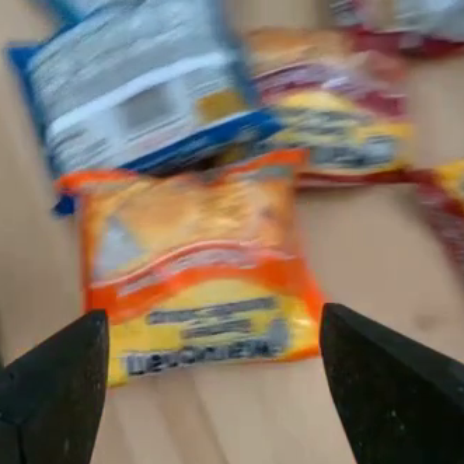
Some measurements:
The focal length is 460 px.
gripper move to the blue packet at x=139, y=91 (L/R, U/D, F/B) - left 2.9 centimetres, up 5.1 centimetres, forward 16.6 centimetres
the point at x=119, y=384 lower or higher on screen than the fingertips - lower
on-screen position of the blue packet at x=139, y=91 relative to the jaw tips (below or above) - above
